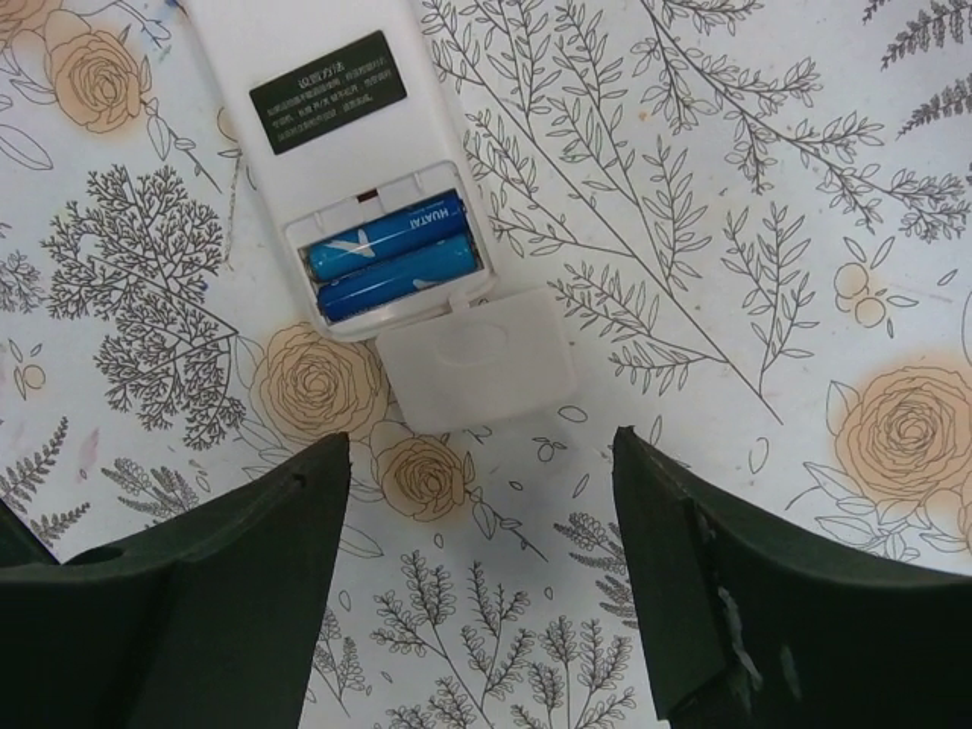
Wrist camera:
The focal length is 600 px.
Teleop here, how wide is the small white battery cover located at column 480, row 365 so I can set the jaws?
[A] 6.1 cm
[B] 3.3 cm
[B]

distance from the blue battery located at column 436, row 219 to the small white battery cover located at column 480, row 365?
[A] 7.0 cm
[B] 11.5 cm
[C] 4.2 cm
[C]

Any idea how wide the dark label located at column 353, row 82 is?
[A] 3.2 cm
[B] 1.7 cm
[B]

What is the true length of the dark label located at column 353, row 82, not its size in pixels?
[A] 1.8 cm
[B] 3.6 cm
[B]

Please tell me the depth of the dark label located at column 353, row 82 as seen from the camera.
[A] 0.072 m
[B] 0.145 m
[B]

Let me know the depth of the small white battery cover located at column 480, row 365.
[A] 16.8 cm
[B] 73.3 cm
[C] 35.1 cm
[A]

